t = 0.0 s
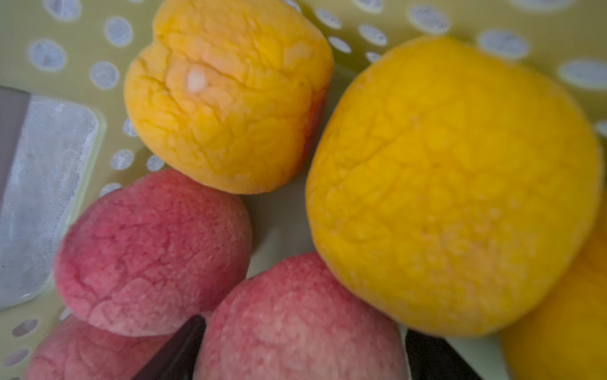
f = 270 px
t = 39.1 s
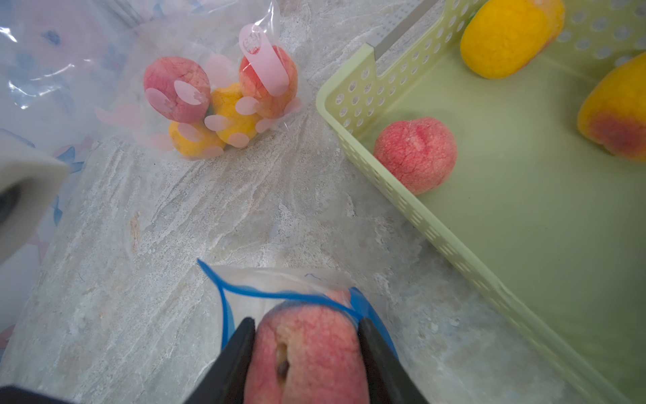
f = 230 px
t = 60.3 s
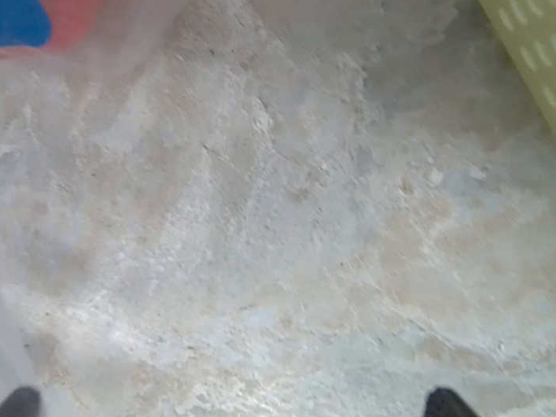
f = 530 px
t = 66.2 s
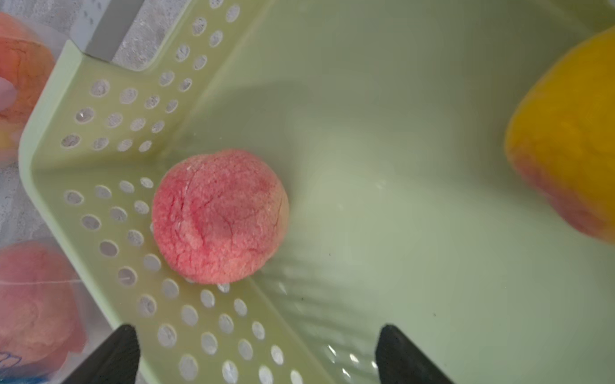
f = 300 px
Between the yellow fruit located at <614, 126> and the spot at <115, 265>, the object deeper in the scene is the spot at <115, 265>.
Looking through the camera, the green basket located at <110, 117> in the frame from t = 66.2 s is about 13.6 cm away.
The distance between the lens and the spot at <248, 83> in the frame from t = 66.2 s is 17.7 cm.
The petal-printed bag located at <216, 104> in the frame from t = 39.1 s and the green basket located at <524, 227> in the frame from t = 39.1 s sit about 30.0 cm from each other.
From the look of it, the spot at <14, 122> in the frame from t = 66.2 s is 16.5 cm from the camera.
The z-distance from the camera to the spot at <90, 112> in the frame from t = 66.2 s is 12.5 cm.
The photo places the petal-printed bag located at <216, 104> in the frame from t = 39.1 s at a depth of 22.6 cm.
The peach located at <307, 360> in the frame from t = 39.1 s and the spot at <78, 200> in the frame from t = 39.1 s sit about 51.7 cm from each other.
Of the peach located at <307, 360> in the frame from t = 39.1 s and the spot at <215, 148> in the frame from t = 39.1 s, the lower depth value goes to the peach located at <307, 360> in the frame from t = 39.1 s.
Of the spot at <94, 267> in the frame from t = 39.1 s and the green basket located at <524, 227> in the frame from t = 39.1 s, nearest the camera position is the green basket located at <524, 227> in the frame from t = 39.1 s.
